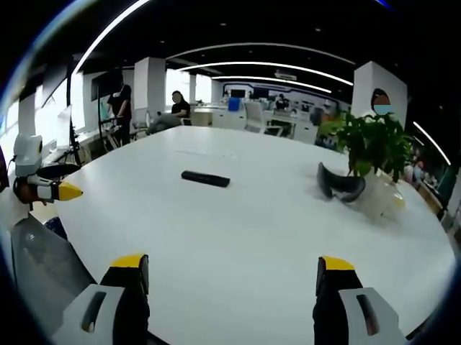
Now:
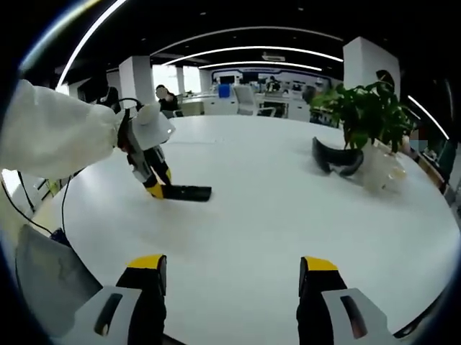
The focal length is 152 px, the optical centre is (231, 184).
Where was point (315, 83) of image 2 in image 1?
[323, 105]
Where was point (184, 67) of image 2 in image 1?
[198, 76]
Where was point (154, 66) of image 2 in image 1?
[169, 70]
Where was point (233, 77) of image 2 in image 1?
[243, 91]
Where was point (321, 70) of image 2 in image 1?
[331, 92]
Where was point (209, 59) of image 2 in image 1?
[222, 70]
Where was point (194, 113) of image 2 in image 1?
[202, 124]
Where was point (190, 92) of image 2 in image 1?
[200, 101]
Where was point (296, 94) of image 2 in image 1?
[304, 115]
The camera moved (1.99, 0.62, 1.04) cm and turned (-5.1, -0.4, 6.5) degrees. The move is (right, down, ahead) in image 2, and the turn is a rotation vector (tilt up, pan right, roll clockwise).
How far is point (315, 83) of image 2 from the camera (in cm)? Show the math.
In image 1: (323, 105)
Lens distortion: too large to triangulate
Depth by eye ≈ 395.5 cm
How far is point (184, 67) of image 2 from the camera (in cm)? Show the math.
In image 1: (198, 76)
Lens distortion: too large to triangulate
Depth by eye ≈ 417.9 cm
